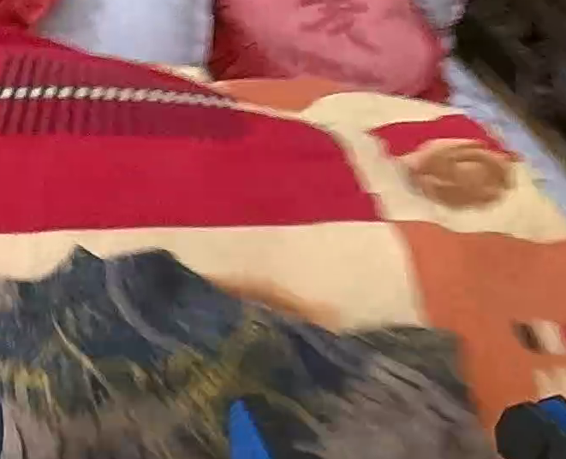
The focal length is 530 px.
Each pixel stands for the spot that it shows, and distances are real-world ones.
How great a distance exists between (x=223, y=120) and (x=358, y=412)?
0.209 m

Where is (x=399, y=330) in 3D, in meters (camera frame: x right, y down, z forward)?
(0.055, 0.044, 0.235)

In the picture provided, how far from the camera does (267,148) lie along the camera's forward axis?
328 mm

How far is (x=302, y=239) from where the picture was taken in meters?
0.271

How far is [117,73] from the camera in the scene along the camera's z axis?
1.122 ft

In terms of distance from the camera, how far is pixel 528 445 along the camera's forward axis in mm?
145

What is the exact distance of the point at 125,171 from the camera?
0.261 m

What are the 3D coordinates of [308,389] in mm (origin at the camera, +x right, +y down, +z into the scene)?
(11, 57, 186)

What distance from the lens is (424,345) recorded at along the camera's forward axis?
23.1cm

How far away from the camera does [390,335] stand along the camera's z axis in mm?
228

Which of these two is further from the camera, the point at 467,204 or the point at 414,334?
the point at 467,204

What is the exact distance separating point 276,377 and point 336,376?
28 mm

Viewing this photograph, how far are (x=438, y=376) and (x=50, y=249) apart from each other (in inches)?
6.97

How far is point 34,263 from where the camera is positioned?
193 millimetres

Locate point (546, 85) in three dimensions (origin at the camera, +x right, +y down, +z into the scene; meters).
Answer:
(0.586, -0.302, 0.997)

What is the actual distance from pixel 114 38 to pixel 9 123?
0.352 m

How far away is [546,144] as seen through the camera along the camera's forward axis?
106.1cm

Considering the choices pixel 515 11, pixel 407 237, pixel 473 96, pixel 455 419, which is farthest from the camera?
pixel 515 11

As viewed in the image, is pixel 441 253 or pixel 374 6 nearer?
pixel 441 253

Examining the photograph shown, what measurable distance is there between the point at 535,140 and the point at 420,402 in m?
0.859

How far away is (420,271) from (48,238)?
0.204 metres

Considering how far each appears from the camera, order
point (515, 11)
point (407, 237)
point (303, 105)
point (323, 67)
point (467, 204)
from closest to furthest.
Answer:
point (407, 237) → point (467, 204) → point (303, 105) → point (323, 67) → point (515, 11)

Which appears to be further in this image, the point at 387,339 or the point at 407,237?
the point at 407,237
